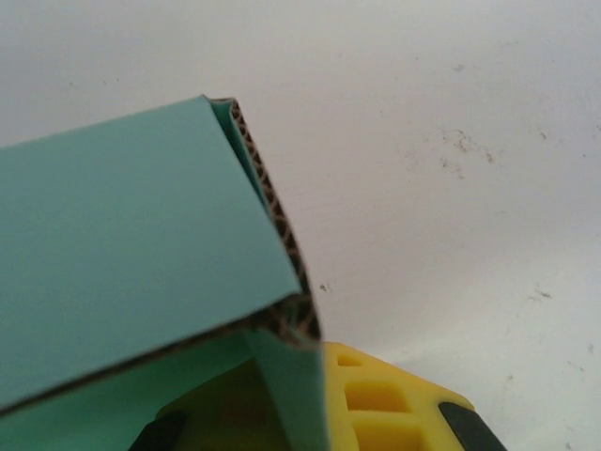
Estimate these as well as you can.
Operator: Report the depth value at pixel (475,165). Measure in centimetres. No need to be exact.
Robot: 18 centimetres
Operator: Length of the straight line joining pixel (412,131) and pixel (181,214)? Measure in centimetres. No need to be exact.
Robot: 13 centimetres
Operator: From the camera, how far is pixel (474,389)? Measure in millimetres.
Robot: 148 millimetres
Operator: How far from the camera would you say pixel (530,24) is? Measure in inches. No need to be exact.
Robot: 8 inches
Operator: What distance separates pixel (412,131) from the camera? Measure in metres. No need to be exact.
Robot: 0.18 metres
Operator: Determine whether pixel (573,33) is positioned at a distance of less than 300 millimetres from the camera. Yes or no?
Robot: yes
